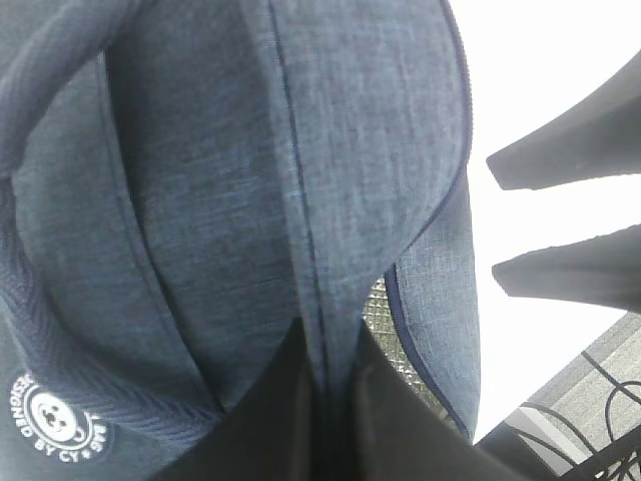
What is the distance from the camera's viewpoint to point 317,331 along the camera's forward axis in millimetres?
92

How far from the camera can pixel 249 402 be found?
0.08 m

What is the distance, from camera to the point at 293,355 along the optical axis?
97 mm

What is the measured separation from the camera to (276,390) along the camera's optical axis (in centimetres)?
8.5

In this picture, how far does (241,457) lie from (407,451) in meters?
0.02

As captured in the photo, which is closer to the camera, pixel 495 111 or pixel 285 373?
pixel 285 373

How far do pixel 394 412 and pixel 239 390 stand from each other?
0.08m

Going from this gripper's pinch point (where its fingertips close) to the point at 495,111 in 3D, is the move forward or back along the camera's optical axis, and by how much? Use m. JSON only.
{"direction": "forward", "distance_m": 0.220}

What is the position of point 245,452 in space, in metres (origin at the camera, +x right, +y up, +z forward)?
(-0.011, -0.031, 0.067)

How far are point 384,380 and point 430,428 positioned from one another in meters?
0.01

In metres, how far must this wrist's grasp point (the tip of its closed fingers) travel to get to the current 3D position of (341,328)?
0.03

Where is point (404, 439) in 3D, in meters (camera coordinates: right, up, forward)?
(0.011, -0.031, 0.071)

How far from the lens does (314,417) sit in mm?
92

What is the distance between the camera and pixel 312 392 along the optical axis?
0.09 metres

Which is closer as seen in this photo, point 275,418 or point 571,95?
point 275,418

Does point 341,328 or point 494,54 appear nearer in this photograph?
point 341,328

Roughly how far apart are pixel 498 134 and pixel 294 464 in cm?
31.9

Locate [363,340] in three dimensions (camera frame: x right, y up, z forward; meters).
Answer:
(0.008, -0.024, 0.103)

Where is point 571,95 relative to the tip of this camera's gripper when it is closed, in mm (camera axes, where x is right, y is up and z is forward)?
(175, 126, 237)

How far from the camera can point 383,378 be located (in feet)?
0.29

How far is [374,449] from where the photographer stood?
0.07m

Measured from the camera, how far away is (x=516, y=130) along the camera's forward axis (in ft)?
1.14

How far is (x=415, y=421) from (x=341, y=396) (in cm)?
2.2

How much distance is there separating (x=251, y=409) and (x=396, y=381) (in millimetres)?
26
